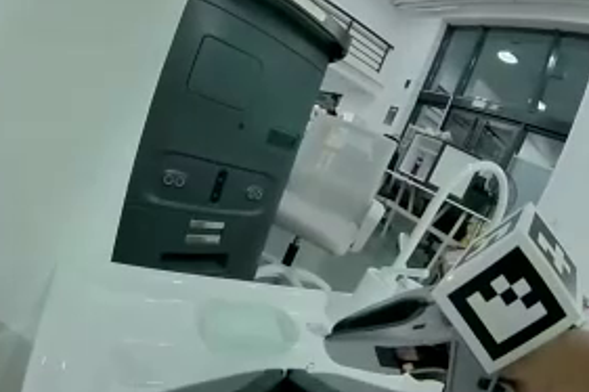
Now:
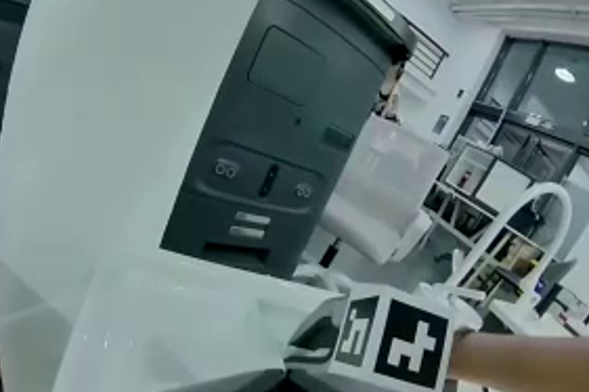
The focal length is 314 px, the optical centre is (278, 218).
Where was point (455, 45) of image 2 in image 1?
[399, 37]
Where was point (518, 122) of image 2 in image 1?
[465, 106]
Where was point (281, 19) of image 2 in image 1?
[215, 28]
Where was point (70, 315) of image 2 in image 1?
[31, 337]
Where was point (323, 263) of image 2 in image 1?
[286, 261]
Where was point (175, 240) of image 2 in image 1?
[128, 253]
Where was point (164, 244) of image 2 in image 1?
[116, 257]
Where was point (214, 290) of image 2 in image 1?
[169, 296]
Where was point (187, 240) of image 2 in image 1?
[142, 252]
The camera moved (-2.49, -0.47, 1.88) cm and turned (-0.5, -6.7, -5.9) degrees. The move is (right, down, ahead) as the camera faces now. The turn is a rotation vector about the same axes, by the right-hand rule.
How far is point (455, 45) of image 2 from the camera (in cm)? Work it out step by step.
Same point in image 1: (399, 37)
Lens distortion: too large to triangulate
Estimated depth: about 585.0 cm
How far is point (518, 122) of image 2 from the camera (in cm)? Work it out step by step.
Same point in image 1: (465, 106)
Lens distortion: too large to triangulate
Estimated depth: about 488.4 cm
